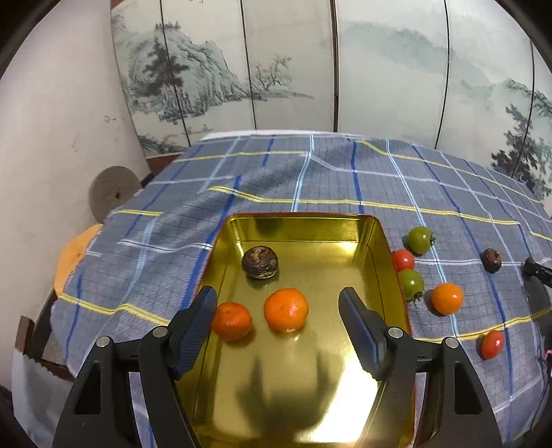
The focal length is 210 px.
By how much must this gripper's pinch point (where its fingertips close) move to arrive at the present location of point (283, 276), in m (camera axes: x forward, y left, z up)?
(0.103, -0.009, -0.014)

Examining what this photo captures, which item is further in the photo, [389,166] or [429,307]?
[389,166]

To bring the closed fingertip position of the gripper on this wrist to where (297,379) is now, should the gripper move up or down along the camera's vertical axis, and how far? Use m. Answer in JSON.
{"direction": "down", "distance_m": 0.094}

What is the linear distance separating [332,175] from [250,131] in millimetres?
355

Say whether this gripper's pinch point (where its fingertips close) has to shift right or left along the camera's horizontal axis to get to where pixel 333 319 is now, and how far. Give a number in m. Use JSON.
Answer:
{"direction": "right", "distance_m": 0.057}

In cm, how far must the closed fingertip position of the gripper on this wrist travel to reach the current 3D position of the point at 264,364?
9.2

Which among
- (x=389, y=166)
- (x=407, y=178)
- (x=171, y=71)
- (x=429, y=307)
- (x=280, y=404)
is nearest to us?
(x=280, y=404)

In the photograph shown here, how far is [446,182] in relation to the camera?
0.353m

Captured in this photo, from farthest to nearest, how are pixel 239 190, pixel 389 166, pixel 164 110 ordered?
1. pixel 164 110
2. pixel 389 166
3. pixel 239 190

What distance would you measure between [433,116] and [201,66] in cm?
120.6

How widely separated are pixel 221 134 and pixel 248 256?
534 millimetres

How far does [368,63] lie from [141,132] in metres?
1.546

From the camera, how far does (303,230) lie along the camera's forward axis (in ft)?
0.818

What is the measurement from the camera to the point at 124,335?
6.45 inches

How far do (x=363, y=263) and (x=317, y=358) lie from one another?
0.123 metres

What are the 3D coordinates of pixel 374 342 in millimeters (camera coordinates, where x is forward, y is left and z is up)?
(68, -38, -42)

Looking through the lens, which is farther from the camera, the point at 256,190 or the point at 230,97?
the point at 230,97

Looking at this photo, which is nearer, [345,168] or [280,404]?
[280,404]

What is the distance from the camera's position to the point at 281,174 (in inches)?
13.60

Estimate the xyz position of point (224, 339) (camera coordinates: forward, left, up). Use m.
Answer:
(0.184, 0.051, -0.104)

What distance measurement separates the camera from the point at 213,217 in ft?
1.005

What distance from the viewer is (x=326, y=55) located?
61.0cm

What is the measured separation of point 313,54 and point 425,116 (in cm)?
54.5

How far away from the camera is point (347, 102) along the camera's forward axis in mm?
724

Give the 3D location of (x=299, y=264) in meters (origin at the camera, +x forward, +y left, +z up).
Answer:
(0.243, -0.027, -0.037)

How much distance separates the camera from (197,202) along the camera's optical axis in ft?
0.958

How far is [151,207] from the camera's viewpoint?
35.3 centimetres
